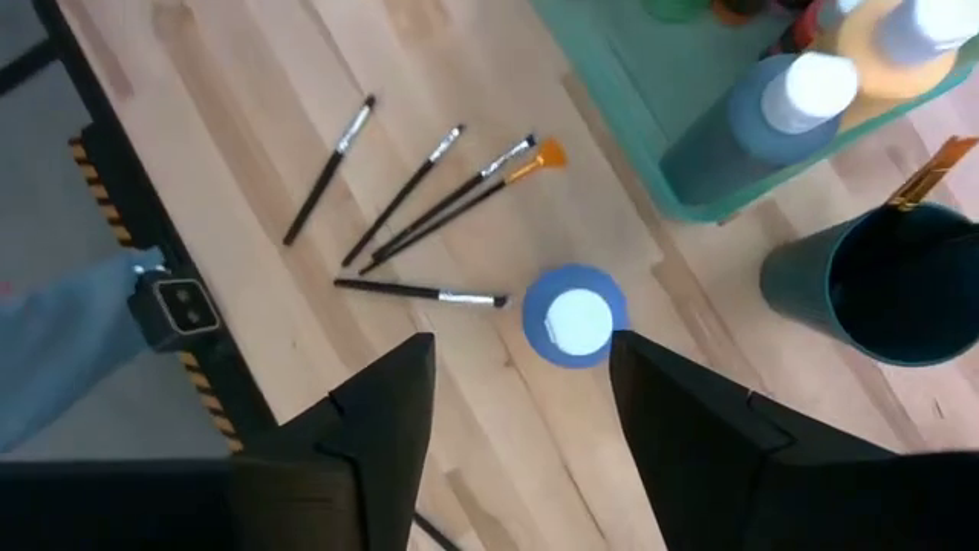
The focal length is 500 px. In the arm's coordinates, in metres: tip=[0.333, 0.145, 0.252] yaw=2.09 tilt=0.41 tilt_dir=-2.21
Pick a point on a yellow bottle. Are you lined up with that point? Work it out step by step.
Yellow bottle: pixel (898, 37)
Going straight down, the gripper lands at: (553, 321)
Offset right in the image ≈ 0.140 m
Offset up in the image ≈ 0.118 m
Image right, in the arm's axes = (cos(yaw), sin(yaw)) = (cos(2.09), sin(2.09)) = (-0.496, 0.868)
Image up, in the arm's axes = (-sin(yaw), cos(yaw)) = (-0.868, -0.496)
Move = offset right * image right + offset up * image up = 0.140 * (-0.496, 0.868) + 0.118 * (-0.868, -0.496) = (-0.172, 0.063) m
New position = tip + move = (0.333, 0.145) + (-0.172, 0.063) = (0.161, 0.208) m
Distance to move = sqrt((-0.172)^2 + 0.063^2) = 0.183 m
Lined up (within 0.02 m)? 0.183 >= 0.02, so no
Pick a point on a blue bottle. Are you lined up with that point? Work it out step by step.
Blue bottle: pixel (773, 121)
Going straight down, the gripper lands at: (553, 321)
Offset right in the image ≈ 0.093 m
Offset up in the image ≈ 0.086 m
Image right, in the arm's axes = (cos(yaw), sin(yaw)) = (cos(2.09), sin(2.09)) = (-0.496, 0.868)
Image up, in the arm's axes = (-sin(yaw), cos(yaw)) = (-0.868, -0.496)
Move = offset right * image right + offset up * image up = 0.093 * (-0.496, 0.868) + 0.086 * (-0.868, -0.496) = (-0.121, 0.038) m
New position = tip + move = (0.333, 0.145) + (-0.121, 0.038) = (0.212, 0.183) m
Distance to move = sqrt((-0.121)^2 + 0.038^2) = 0.127 m
Lined up (within 0.02 m)? 0.127 >= 0.02, so no
